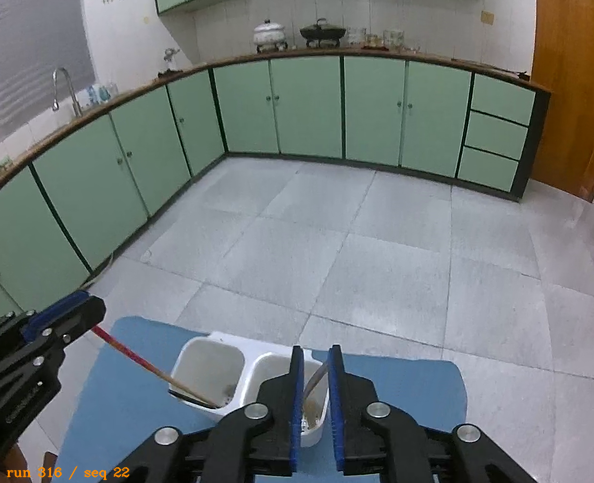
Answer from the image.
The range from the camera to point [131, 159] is 138.8 centimeters.
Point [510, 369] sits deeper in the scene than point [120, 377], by 37.6 centimeters.
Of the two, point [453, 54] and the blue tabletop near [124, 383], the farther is point [453, 54].
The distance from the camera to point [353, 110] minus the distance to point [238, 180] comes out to -27.6 centimeters.
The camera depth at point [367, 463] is 5.6 centimeters.
